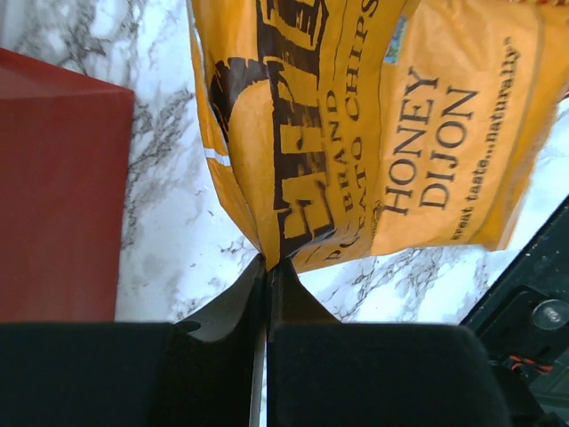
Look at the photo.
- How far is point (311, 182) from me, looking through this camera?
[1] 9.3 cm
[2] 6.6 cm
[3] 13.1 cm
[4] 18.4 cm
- [3]
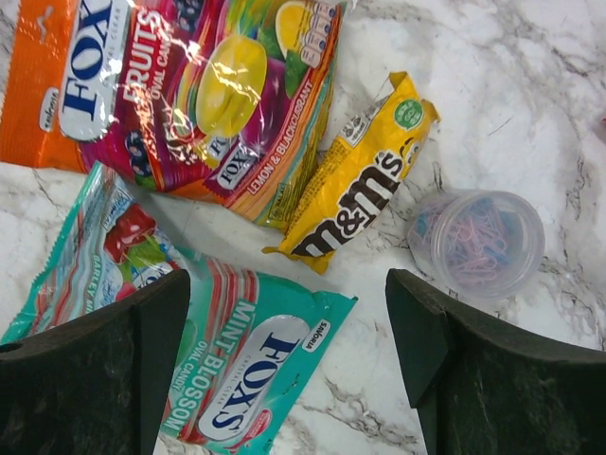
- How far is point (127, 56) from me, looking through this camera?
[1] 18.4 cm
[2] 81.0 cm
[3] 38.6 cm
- [1]
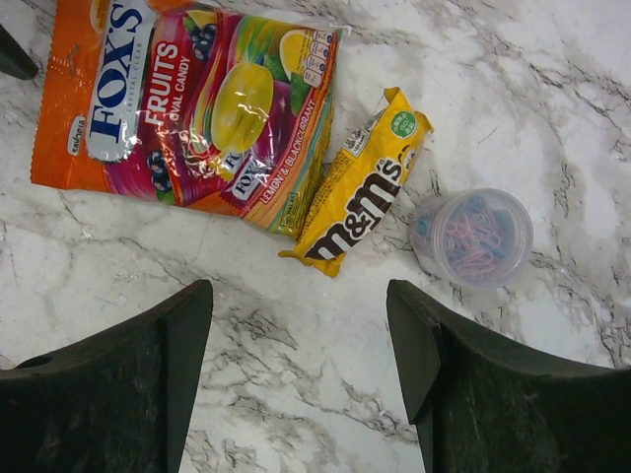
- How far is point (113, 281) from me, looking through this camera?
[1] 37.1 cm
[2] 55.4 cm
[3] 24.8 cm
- [3]
